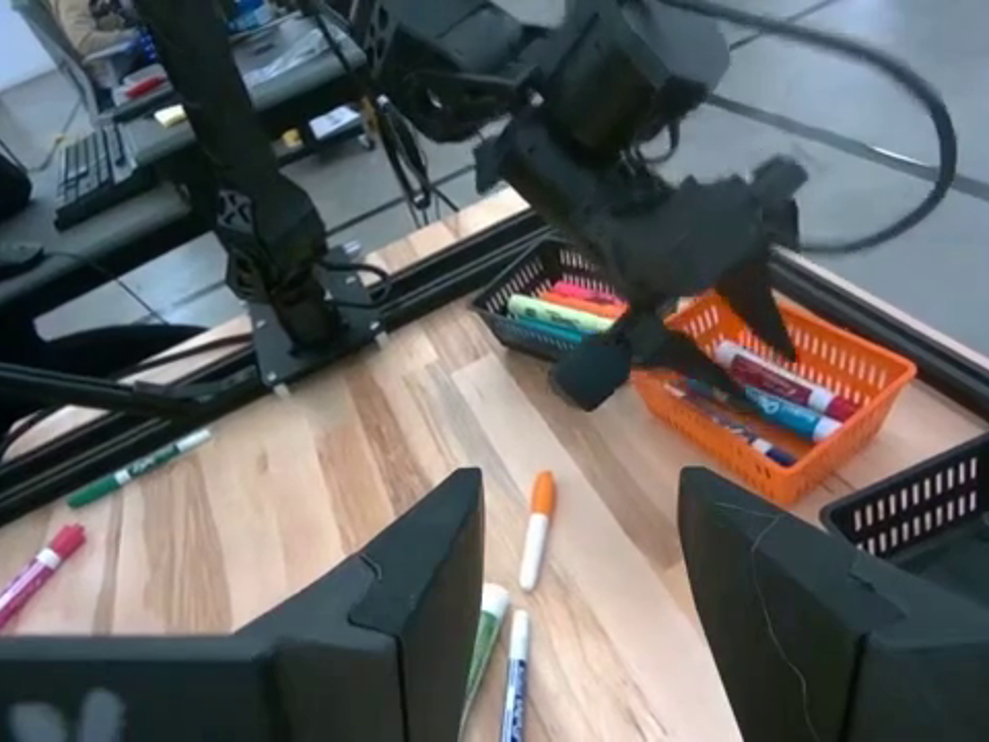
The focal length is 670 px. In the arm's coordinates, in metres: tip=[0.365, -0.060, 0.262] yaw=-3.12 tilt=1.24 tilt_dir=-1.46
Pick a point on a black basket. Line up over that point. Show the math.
Black basket: at (983, 522)
Where the gripper would land: below the image
Gap right in the image: about 0.185 m
Gap up in the image: about 0.152 m
Image right, in the arm's axes = (cos(yaw), sin(yaw)) = (cos(-3.12), sin(-3.12)) = (-1.000, -0.022)
Image up, in the arm's axes = (-sin(yaw), cos(yaw)) = (0.022, -1.000)
Move = gap right * image right + gap up * image up = 0.185 * (-1.000, -0.022) + 0.152 * (0.022, -1.000) = (-0.182, -0.156) m
Goal = tip + move = (0.365, -0.060) + (-0.182, -0.156) = (0.183, -0.216) m
Length of the move = sqrt((-0.182)^2 + (-0.156)^2) = 0.240 m
Already lined up (within 0.02 m)? 0.240 >= 0.02, so no
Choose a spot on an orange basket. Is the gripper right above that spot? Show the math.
Orange basket: at (841, 363)
Where the gripper would land: below the image
Gap right in the image: about 0.148 m
Gap up in the image: about 0.262 m
Image right, in the arm's axes = (cos(yaw), sin(yaw)) = (cos(-3.12), sin(-3.12)) = (-1.000, -0.022)
Image up, in the arm's axes = (-sin(yaw), cos(yaw)) = (0.022, -1.000)
Move = gap right * image right + gap up * image up = 0.148 * (-1.000, -0.022) + 0.262 * (0.022, -1.000) = (-0.142, -0.265) m
Goal = tip + move = (0.365, -0.060) + (-0.142, -0.265) = (0.223, -0.325) m
Length of the move = sqrt((-0.142)^2 + (-0.265)^2) = 0.301 m
Lined up (within 0.02 m)? 0.301 >= 0.02, so no
